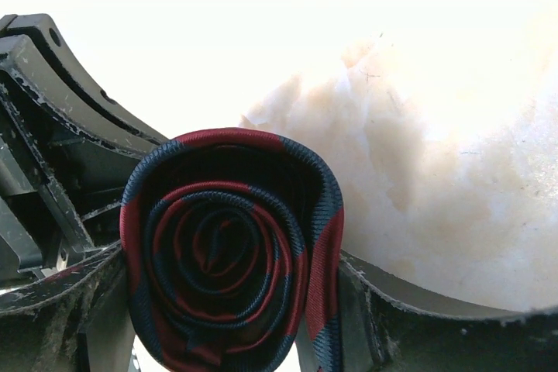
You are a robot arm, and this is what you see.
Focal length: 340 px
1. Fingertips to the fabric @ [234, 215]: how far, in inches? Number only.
1.3
